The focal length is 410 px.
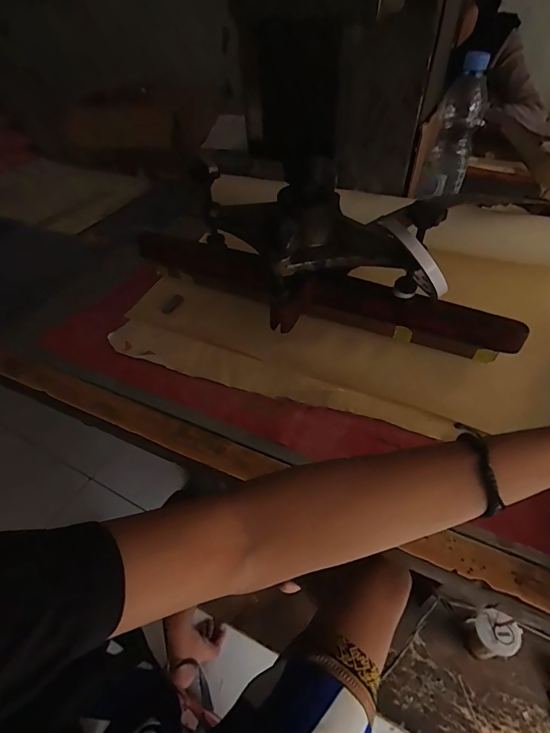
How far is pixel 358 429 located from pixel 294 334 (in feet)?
0.471

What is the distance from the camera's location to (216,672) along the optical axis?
3.131ft

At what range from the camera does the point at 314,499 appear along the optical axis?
0.270 m

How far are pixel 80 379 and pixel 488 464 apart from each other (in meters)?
0.429

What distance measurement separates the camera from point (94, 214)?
0.790 meters

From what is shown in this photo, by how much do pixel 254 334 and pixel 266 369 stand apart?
47mm

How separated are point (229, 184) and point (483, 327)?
44.9cm

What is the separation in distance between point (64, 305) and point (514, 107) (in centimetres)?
113.2

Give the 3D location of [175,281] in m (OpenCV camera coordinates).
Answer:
(-0.141, -0.121, 0.575)

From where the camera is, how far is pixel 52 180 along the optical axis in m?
0.841

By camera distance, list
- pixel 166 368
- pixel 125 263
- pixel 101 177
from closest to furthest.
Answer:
pixel 166 368
pixel 125 263
pixel 101 177

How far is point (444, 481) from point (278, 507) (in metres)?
0.110

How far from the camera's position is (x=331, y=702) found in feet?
1.320

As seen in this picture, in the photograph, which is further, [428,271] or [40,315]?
[40,315]

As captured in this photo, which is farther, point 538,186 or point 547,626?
point 538,186

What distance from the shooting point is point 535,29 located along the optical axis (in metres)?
1.156

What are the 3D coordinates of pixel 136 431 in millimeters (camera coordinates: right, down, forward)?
(-145, 68, 424)

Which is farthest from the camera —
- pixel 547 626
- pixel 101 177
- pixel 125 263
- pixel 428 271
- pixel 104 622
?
pixel 101 177

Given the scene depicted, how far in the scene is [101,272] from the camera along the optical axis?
62.7cm

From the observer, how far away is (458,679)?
0.954m

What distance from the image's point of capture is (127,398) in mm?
455

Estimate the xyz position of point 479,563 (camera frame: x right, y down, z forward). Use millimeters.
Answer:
(165, 160, 327)

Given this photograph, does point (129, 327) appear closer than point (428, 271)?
No
